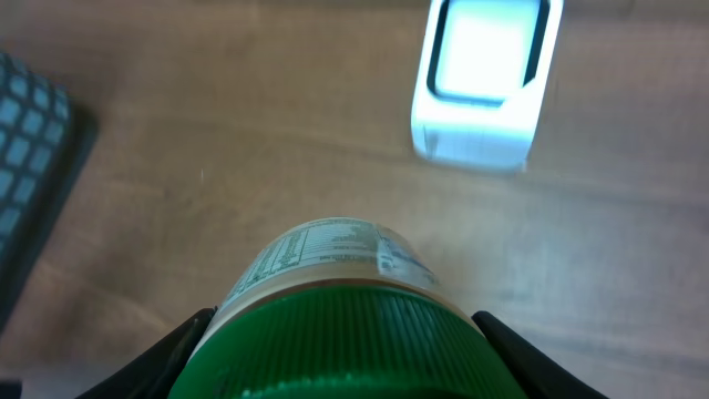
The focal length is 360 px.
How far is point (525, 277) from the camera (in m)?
0.275
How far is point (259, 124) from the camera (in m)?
0.395
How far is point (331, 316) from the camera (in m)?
0.064
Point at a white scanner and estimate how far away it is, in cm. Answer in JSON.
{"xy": [491, 37], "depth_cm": 25.2}
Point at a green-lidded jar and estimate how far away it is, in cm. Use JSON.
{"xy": [336, 326], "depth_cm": 6.2}
